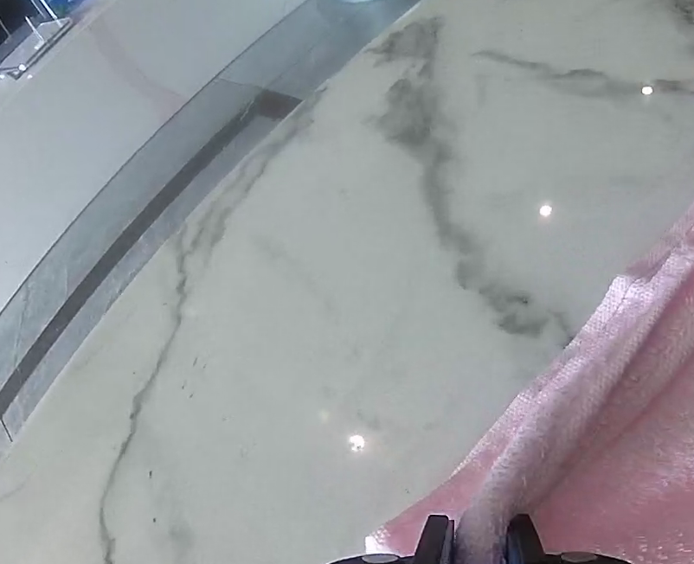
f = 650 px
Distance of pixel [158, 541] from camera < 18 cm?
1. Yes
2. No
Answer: 2.
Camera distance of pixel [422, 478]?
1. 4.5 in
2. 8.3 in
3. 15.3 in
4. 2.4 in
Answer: 2.
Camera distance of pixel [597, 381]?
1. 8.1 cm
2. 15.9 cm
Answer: 2.
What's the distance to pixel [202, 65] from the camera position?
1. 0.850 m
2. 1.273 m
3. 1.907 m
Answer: 2.
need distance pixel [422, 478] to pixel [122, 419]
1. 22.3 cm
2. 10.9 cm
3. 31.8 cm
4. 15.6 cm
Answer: 4.
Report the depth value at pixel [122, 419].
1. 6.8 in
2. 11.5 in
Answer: 2.
